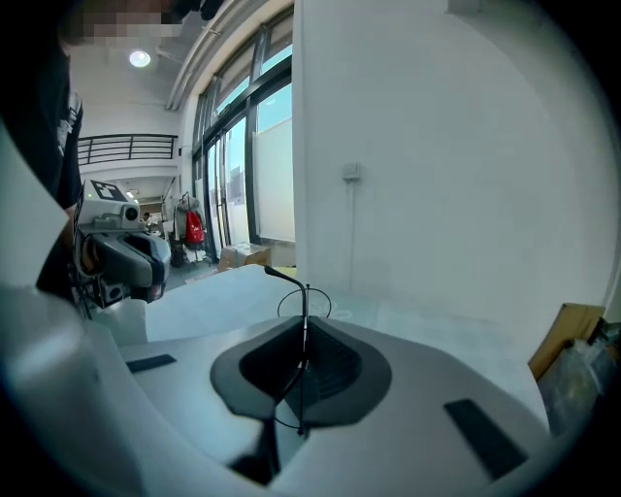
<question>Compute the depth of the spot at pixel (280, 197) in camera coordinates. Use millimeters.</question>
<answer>I'd estimate 1418 millimeters.</answer>
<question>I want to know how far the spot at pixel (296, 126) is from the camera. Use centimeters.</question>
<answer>Approximately 75.3 centimeters.</answer>
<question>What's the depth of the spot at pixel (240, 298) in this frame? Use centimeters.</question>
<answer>I'd say 48.2 centimeters.</answer>
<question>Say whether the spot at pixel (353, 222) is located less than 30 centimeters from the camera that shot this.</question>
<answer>No.</answer>
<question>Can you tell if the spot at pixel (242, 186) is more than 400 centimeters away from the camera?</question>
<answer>No.</answer>
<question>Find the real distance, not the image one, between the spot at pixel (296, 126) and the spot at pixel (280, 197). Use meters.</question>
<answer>That's roughly 0.739 meters.</answer>
